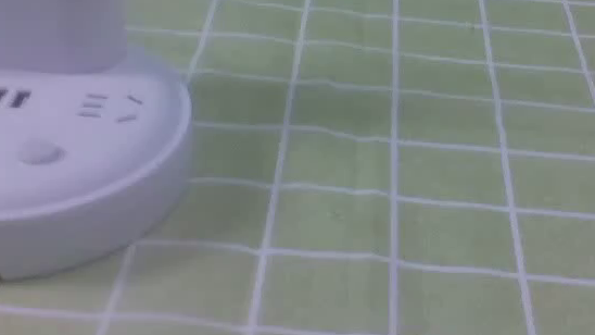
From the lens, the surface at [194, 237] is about 36.9 cm away.
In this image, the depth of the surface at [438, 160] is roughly 42.5 cm.
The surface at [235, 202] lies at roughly 38.9 cm from the camera.
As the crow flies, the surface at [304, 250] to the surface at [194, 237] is 4.1 cm.
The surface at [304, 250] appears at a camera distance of 36.9 cm.
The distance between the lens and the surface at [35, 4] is 38.0 cm.
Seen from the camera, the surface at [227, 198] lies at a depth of 39.0 cm.
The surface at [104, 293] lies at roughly 34.2 cm from the camera.
